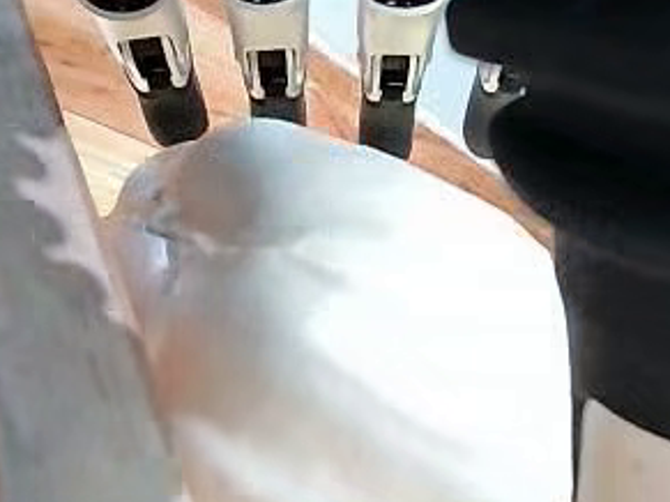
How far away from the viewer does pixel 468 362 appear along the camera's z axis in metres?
0.121

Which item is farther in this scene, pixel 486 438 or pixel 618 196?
pixel 486 438

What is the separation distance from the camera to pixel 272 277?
121 mm

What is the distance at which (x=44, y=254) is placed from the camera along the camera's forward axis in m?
0.083

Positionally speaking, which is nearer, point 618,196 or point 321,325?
point 618,196

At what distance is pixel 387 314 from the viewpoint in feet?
0.397

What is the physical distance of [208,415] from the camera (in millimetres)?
113

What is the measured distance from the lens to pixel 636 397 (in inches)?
2.58

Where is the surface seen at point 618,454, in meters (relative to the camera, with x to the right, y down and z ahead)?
(0.030, 0.022, 0.071)

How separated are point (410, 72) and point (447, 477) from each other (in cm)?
9.9

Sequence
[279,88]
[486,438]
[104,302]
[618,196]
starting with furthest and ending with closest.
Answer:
[279,88] → [486,438] → [104,302] → [618,196]

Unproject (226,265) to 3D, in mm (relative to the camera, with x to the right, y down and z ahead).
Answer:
(-19, 3, 123)

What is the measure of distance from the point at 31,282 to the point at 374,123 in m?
0.122

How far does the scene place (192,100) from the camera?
171 mm

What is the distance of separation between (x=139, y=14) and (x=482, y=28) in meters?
0.095

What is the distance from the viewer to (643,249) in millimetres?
58

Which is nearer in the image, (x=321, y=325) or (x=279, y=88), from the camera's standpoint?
(x=321, y=325)

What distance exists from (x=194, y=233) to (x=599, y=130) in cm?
8.3

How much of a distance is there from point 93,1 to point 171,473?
3.76 inches

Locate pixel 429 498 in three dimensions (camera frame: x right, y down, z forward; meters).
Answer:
(0.016, 0.042, 0.113)

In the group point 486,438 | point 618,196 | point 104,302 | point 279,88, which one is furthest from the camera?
point 279,88

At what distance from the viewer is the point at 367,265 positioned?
125 millimetres

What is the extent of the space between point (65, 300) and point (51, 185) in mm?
18
